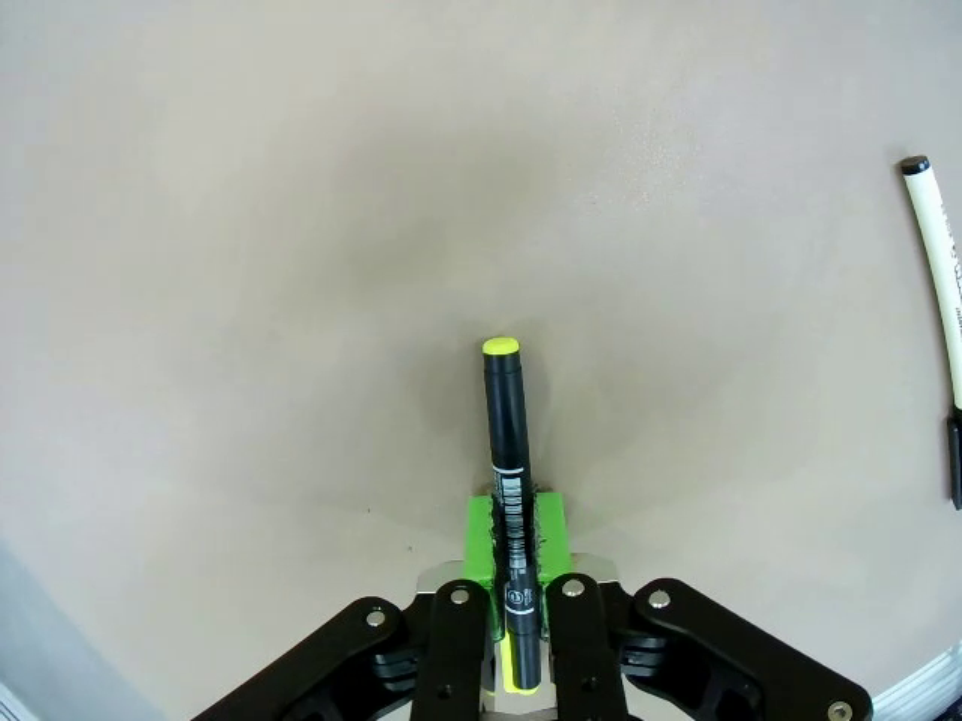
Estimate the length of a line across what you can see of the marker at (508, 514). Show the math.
Actual span ≈ 1.0 cm
Edges: (495, 516), (533, 513)
Apparent span = √((533 - 495)² + (516 - 513)²) = 38 px
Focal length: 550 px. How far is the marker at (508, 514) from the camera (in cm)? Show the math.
Distance = focal length × actual span / apparent span = 550 × 1.0 / 38 = 14.5 cm
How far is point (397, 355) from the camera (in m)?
0.15
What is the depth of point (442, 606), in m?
0.10
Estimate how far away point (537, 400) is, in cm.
14.9
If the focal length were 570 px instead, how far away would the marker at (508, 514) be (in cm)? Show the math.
Distance = focal length × actual span / apparent span = 570 × 1.0 / 38 = 15.0 cm
